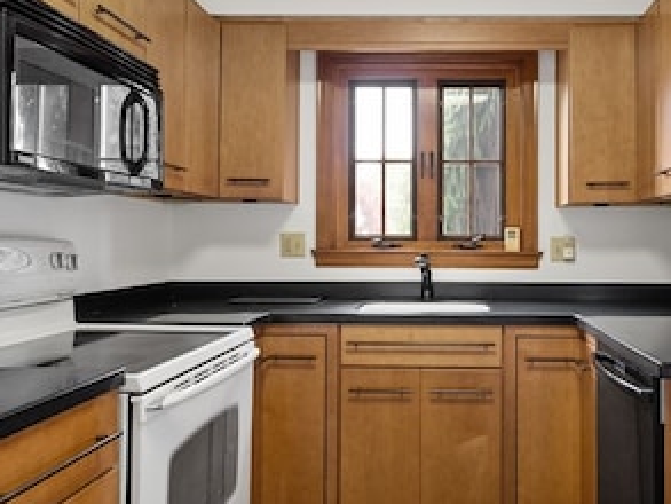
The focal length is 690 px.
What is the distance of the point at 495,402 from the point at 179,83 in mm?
1684

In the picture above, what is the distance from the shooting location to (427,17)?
287cm

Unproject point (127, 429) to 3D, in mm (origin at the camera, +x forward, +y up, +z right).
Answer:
(1636, -394, -450)

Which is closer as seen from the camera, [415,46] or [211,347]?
[211,347]

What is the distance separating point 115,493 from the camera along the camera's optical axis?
1600mm

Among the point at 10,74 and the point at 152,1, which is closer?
the point at 10,74

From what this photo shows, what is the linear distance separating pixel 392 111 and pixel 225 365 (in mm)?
1633

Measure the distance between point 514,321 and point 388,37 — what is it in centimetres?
132

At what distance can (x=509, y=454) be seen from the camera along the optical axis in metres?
2.56

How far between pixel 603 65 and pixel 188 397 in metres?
2.09

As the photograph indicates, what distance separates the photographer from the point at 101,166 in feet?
6.40

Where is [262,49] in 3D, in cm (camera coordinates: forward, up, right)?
(298, 87, -30)

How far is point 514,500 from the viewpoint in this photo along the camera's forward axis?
8.41 feet

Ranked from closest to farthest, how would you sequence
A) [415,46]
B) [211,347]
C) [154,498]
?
[154,498], [211,347], [415,46]

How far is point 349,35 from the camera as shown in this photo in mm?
2944

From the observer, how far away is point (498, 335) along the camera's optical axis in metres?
2.56

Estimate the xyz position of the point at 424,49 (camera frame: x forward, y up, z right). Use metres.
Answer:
(2.92, 0.88, 0.40)

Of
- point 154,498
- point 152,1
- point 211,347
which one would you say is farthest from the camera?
point 152,1

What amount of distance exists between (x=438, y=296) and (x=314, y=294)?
57 centimetres

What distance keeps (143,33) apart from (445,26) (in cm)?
124

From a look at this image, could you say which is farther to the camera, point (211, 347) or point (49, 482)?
point (211, 347)

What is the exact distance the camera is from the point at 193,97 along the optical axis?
109 inches

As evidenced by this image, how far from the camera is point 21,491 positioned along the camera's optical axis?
126cm
